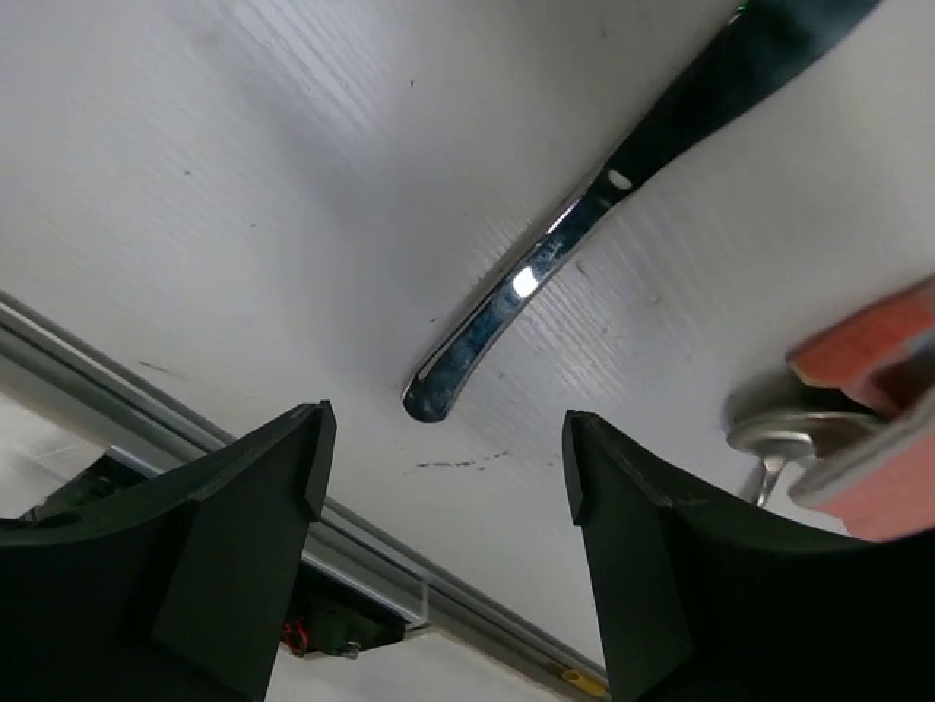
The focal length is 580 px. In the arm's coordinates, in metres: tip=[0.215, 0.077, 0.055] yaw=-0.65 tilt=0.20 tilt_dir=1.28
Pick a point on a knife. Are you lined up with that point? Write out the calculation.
Knife: pixel (526, 280)
Going straight down, the gripper lands at: (459, 318)
Gap right in the picture ≈ 0.021 m
Gap up in the picture ≈ 0.017 m
Picture right, in the arm's axes = (cos(yaw), sin(yaw)) = (cos(-0.65), sin(-0.65)) = (0.796, -0.605)
Picture up, in the arm's axes = (-sin(yaw), cos(yaw)) = (0.605, 0.796)
Move = gap right * picture right + gap up * picture up = 0.021 * (0.796, -0.605) + 0.017 * (0.605, 0.796) = (0.027, 0.001) m
Goal = tip + move = (0.215, 0.077) + (0.027, 0.001) = (0.242, 0.078) m
Length of the move = sqrt(0.027^2 + 0.001^2) = 0.027 m
Lined up (within 0.02 m)? 0.027 >= 0.02, so no
